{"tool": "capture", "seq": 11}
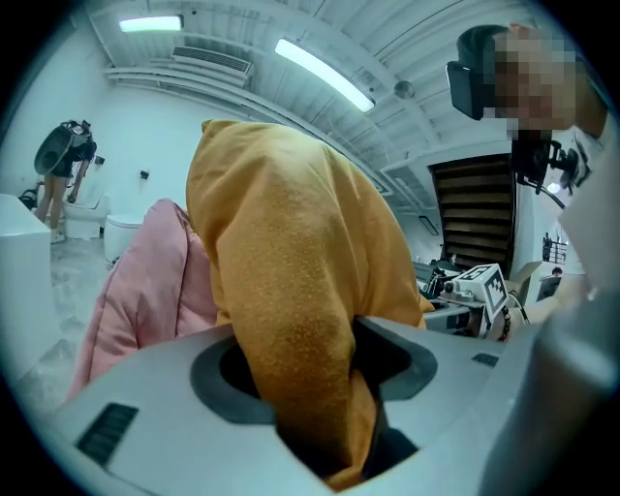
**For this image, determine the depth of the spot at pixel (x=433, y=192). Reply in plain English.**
The distance between the lens and the spot at pixel (x=433, y=192) is 7.2 feet.

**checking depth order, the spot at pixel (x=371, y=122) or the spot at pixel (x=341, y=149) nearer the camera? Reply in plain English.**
When the spot at pixel (x=371, y=122) and the spot at pixel (x=341, y=149) are compared by distance to the camera, the closer is the spot at pixel (x=371, y=122).

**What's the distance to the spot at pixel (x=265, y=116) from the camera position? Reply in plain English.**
From the lens, the spot at pixel (x=265, y=116) is about 5.7 feet away.

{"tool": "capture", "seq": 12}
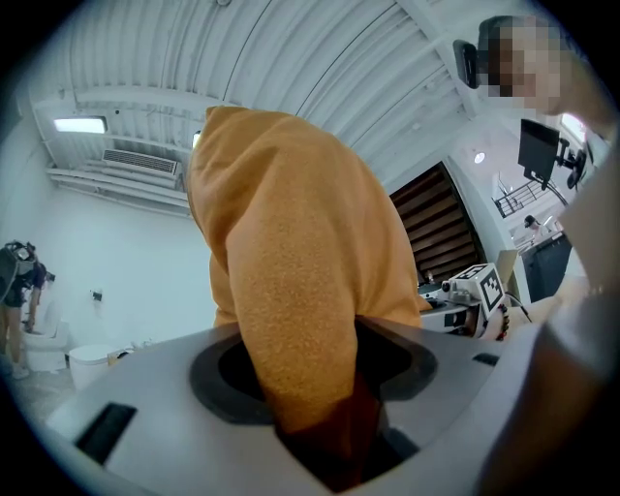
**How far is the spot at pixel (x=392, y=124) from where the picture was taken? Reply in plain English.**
Looking through the camera, the spot at pixel (x=392, y=124) is about 4.0 feet away.

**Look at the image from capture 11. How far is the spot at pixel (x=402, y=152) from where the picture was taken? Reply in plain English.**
Relative to the camera, the spot at pixel (x=402, y=152) sits at a depth of 6.3 feet.

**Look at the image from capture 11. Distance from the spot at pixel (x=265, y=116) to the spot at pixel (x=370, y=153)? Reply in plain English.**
Between the spot at pixel (x=370, y=153) and the spot at pixel (x=265, y=116), the distance is 6.0 feet.

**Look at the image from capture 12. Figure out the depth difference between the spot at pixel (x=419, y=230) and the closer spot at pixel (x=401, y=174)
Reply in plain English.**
Compared with the spot at pixel (x=401, y=174), the spot at pixel (x=419, y=230) is farther from the lens by 2.3 feet.

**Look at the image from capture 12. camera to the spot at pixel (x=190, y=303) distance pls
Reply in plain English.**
The distance from the camera to the spot at pixel (x=190, y=303) is 4.9 feet.

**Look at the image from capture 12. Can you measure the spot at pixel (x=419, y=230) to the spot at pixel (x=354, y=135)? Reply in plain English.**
distance from the spot at pixel (x=419, y=230) to the spot at pixel (x=354, y=135) is roughly 6.3 feet

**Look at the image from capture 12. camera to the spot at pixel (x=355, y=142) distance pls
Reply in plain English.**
Relative to the camera, the spot at pixel (x=355, y=142) sits at a depth of 4.8 feet.

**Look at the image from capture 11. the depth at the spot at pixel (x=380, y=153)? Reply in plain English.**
The estimated depth of the spot at pixel (x=380, y=153) from the camera is 7.1 feet.

